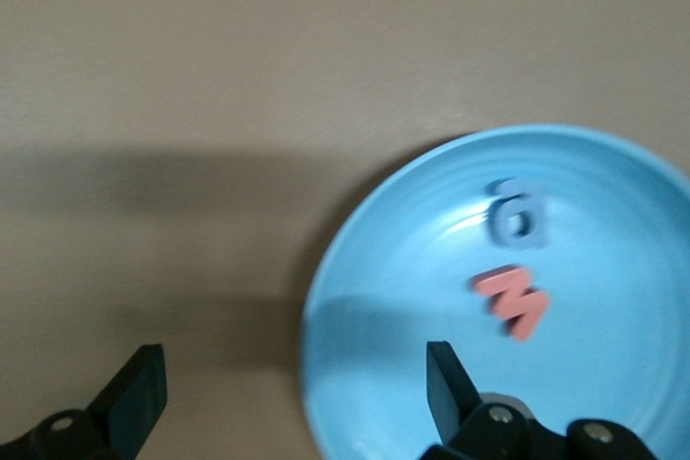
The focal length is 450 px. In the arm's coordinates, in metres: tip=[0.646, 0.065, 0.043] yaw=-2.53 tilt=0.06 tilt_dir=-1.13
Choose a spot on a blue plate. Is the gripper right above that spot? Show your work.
Blue plate: at (606, 351)
Spot straight below the gripper: (299, 325)
Offset right in the picture ≈ 0.146 m
Offset up in the picture ≈ -0.025 m
Picture right, in the arm's axes = (cos(yaw), sin(yaw)) = (cos(-2.53), sin(-2.53)) = (-0.819, -0.574)
Picture up, in the arm's axes = (-sin(yaw), cos(yaw)) = (0.574, -0.819)
Move = offset right · picture right + offset up · picture up = 0.146 · (-0.819, -0.574) + (-0.025) · (0.574, -0.819) = (-0.134, -0.063) m
New position = tip + move = (0.646, 0.065) + (-0.134, -0.063) = (0.512, 0.002) m
Distance to move = √((-0.134)² + (-0.063)²) = 0.148 m
Lined up (within 0.02 m)? 0.148 ≥ 0.02, so no
